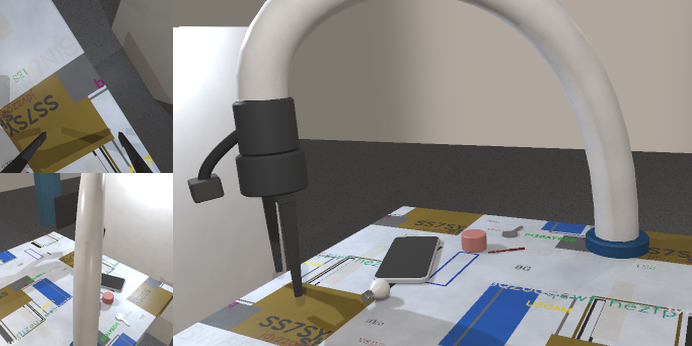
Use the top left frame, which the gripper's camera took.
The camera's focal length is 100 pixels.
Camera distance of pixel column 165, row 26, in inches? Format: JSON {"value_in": 15.7}
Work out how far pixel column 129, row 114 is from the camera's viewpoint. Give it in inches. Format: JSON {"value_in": 36.3}
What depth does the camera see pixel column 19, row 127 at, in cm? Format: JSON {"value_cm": 16.1}
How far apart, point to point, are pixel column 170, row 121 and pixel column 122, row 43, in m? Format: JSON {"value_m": 0.854}
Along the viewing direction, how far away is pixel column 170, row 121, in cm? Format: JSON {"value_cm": 89.6}
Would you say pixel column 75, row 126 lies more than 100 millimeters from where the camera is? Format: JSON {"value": true}
